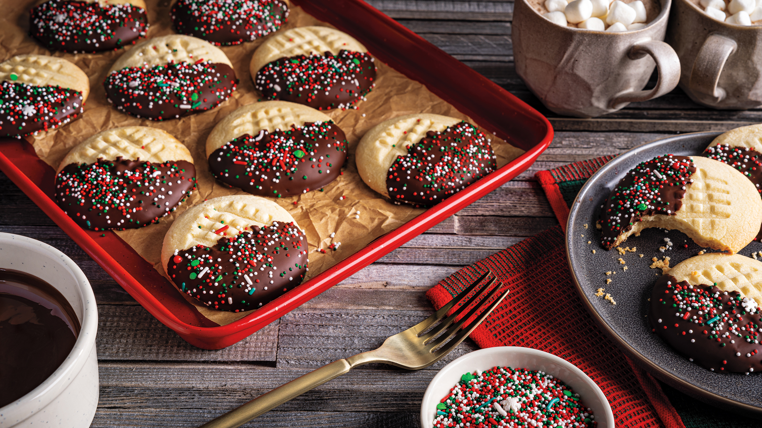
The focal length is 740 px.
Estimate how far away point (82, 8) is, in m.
0.46
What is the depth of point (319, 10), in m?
0.49
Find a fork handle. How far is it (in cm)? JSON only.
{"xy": [279, 396], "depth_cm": 29.1}
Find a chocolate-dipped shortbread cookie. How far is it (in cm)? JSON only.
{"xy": [235, 253], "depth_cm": 34.2}
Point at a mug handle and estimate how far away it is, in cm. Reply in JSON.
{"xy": [661, 66], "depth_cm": 37.5}
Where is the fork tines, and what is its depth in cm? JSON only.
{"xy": [454, 329], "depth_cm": 32.5}
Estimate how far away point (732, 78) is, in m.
0.41
